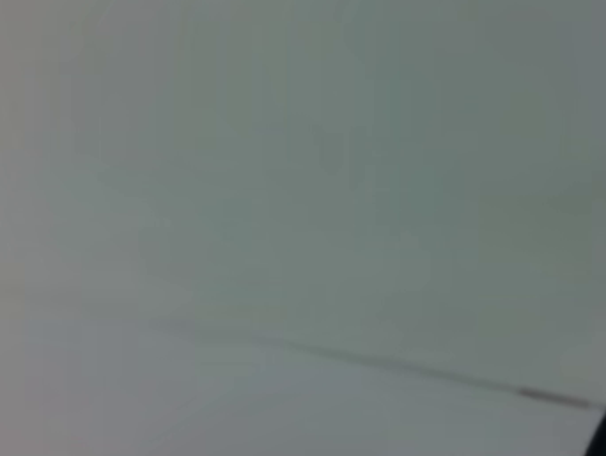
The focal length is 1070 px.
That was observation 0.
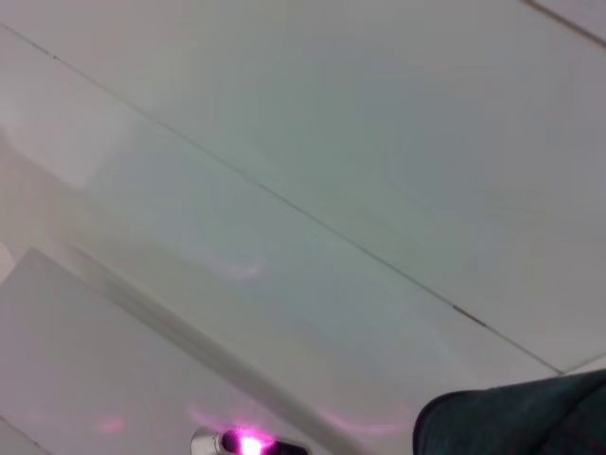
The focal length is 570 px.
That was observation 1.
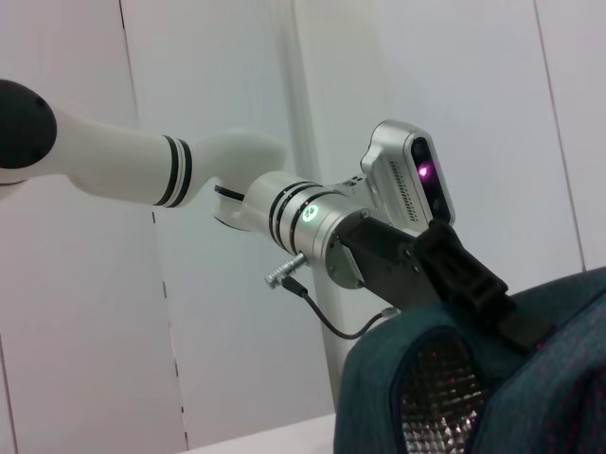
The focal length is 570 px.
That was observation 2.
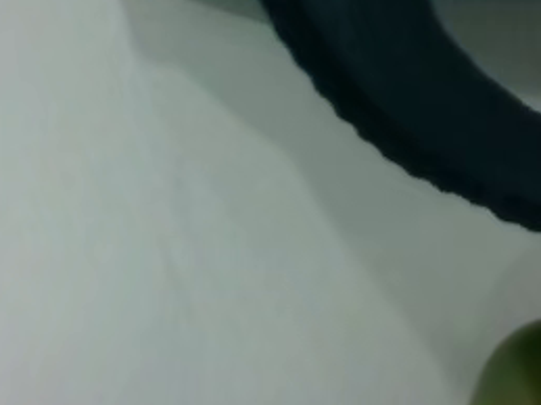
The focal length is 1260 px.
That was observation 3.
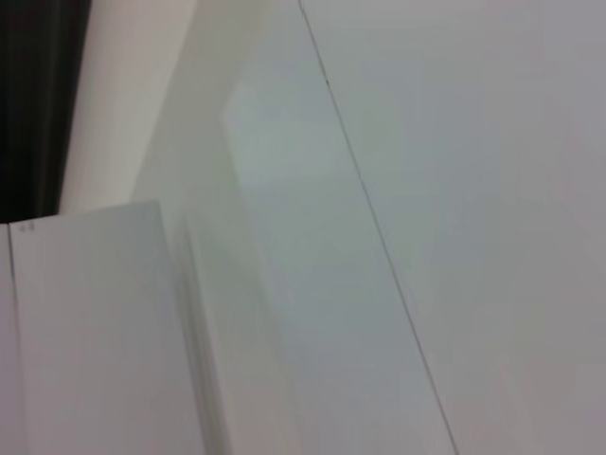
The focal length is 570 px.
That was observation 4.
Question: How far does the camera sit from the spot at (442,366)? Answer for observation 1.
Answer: approximately 78.2 centimeters

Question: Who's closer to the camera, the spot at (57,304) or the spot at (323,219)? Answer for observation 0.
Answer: the spot at (323,219)

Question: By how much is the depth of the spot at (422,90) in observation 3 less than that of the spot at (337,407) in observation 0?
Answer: 59.6 centimeters

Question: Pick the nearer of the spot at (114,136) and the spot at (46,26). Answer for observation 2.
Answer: the spot at (114,136)

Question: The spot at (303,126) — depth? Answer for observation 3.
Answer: approximately 25.3 centimeters

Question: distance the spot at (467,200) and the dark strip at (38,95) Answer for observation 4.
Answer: approximately 306.1 centimeters

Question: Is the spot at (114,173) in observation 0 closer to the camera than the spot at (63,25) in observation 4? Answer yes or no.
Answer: yes

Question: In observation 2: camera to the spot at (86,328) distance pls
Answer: approximately 121.6 centimeters

